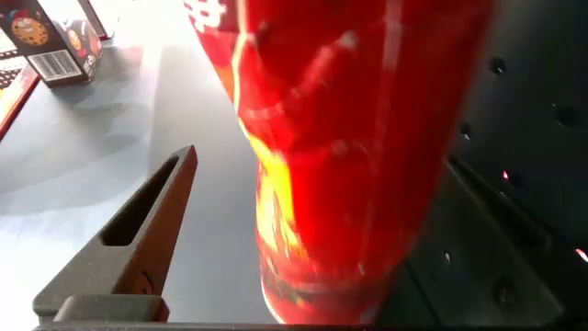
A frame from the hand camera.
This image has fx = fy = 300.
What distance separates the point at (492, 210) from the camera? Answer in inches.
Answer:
3.4 inches, roughly.
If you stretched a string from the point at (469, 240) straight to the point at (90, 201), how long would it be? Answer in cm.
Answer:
That's roughly 24.5 centimeters.
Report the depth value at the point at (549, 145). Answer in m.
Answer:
Roughly 0.080 meters from the viewpoint.
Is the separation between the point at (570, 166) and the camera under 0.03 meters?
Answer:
no
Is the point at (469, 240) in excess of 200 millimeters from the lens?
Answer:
no
